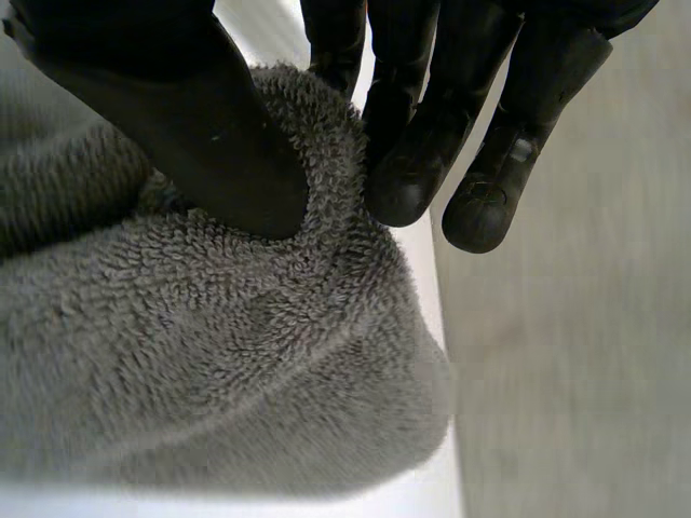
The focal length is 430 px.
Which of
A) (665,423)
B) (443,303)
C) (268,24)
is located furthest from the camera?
(443,303)

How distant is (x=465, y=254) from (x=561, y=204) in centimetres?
16.3

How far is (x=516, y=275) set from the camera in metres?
0.659

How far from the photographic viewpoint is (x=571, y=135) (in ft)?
2.199

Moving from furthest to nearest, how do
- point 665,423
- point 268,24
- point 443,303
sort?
point 443,303
point 665,423
point 268,24

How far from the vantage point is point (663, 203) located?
58.4 centimetres

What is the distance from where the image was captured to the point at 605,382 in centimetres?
56.6

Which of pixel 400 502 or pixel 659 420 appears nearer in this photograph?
pixel 400 502

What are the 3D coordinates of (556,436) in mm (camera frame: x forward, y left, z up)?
(578, -295, -249)

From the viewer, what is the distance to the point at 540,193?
67.2cm

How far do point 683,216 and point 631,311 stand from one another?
5.76 inches

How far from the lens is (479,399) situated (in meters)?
0.640

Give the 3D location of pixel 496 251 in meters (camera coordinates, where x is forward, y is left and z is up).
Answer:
(0.685, -0.249, 0.006)

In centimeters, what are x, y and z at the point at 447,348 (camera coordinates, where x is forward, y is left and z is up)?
(68.3, -17.0, -14.9)

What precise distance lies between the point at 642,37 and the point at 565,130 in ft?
0.583

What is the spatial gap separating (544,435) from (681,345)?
208mm

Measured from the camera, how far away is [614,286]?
0.589m

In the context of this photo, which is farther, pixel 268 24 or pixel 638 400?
pixel 638 400

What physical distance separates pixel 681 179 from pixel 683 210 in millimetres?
45

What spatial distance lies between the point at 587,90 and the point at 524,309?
36.8 cm

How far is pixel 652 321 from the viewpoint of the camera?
0.557m

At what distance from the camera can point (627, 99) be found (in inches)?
25.28

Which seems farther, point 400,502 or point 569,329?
point 569,329
